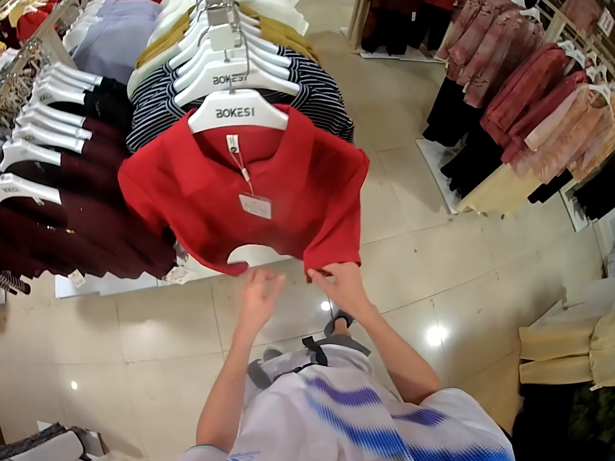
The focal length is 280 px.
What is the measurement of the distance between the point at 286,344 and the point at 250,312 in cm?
101.4

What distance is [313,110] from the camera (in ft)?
1.466

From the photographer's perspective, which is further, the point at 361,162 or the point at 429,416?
the point at 361,162

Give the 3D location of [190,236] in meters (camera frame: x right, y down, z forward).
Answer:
(-0.252, 0.013, 0.576)

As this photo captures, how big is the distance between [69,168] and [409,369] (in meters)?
0.682

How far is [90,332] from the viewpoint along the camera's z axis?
1230 mm

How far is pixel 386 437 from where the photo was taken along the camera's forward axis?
223mm

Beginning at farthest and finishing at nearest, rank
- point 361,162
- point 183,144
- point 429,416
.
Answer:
point 361,162, point 183,144, point 429,416

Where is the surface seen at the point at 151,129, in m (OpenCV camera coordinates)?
(-0.252, -0.170, 0.394)

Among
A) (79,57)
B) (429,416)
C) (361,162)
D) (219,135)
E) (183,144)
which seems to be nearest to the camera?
(429,416)

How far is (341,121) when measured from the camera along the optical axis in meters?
0.481

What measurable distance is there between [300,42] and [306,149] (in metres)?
0.343

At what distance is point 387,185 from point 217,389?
187.0cm

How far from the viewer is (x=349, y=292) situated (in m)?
0.467

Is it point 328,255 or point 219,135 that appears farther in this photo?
point 328,255

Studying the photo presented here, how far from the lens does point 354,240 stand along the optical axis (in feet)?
1.725

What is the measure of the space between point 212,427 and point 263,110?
49.9cm

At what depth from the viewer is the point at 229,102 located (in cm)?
31.9

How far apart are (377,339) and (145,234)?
457mm

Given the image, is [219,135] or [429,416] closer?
[429,416]

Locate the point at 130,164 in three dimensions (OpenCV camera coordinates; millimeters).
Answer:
(-265, -102, 361)

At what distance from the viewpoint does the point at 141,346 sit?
4.219 feet

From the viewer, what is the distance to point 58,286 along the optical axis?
125.7cm
